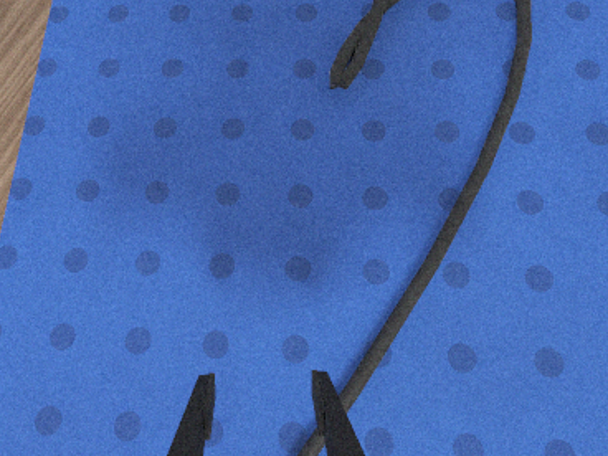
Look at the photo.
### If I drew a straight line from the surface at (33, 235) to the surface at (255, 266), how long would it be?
Around 8.6 centimeters

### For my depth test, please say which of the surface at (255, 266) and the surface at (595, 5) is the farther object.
The surface at (595, 5)

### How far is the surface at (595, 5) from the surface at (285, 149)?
Around 14.1 centimeters

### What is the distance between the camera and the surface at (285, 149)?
Around 16.8 centimeters

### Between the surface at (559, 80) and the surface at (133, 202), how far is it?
Around 17.2 centimeters

